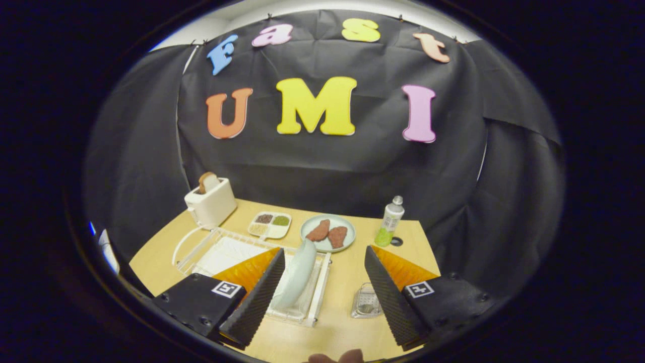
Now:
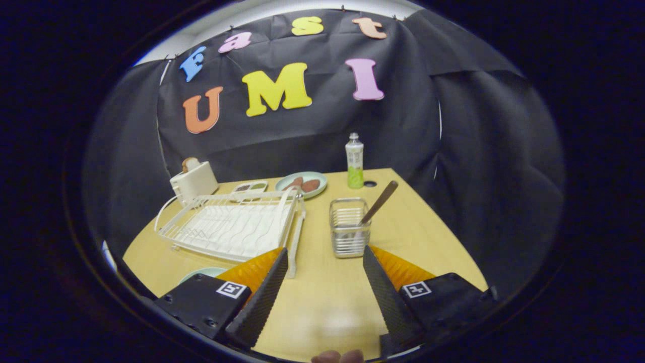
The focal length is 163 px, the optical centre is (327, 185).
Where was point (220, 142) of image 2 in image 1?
[243, 154]
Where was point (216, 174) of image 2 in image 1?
[235, 189]
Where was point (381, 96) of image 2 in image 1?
[432, 138]
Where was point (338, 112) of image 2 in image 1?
[382, 150]
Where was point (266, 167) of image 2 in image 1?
[290, 192]
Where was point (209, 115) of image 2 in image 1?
[234, 121]
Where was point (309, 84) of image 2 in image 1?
[355, 108]
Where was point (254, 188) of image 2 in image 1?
[276, 224]
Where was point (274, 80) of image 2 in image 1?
[314, 95]
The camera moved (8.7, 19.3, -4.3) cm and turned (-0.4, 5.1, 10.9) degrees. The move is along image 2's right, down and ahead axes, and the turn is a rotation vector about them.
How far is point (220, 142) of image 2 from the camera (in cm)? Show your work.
In image 1: (243, 154)
Lens distortion: too large to triangulate
Depth ≈ 76.1 cm
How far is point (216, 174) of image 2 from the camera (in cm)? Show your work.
In image 1: (235, 189)
Lens distortion: too large to triangulate
Depth ≈ 84.7 cm
